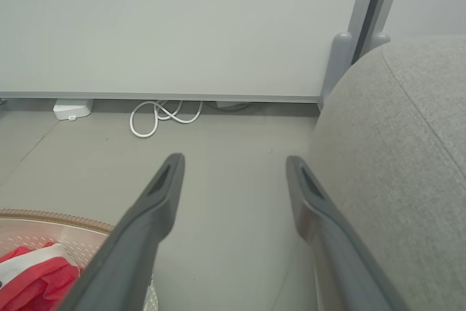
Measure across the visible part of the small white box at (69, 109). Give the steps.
Physical span ≈ 10.0 cm
Endpoints: (53, 109), (90, 110)
Span in the image = √((90 − 53)² + (110 − 109)²) = 37 px
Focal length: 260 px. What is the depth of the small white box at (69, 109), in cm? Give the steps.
Distance = focal length × physical span ÷ span in the image = 260 × 10.0 ÷ 37 = 70.3 cm
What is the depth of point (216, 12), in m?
0.540
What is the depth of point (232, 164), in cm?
61.5
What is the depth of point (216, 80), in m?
0.651
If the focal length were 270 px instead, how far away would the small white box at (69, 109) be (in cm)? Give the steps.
Distance = focal length × physical span ÷ span in the image = 270 × 10.0 ÷ 37 = 73.0 cm
